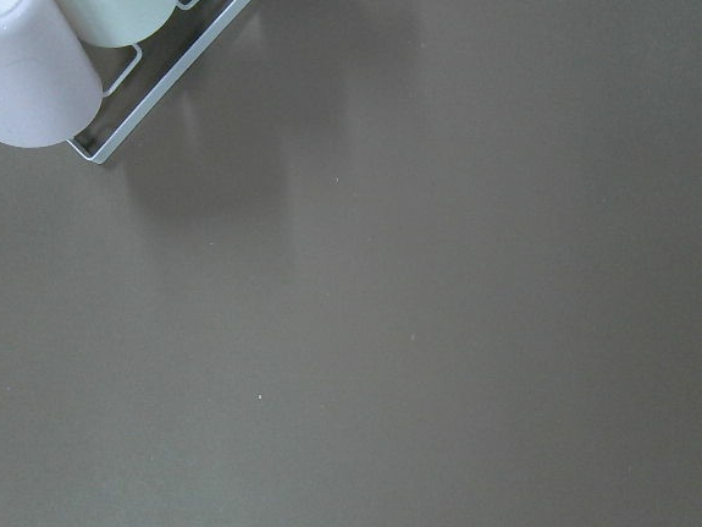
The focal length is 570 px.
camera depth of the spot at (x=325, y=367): 0.405 meters.
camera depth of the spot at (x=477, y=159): 0.397 meters.
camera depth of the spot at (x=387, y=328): 0.401 meters.
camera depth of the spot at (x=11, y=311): 0.431 meters.
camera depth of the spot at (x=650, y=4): 0.386 meters.
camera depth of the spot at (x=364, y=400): 0.402 meters.
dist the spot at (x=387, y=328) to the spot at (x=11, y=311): 0.288 meters.
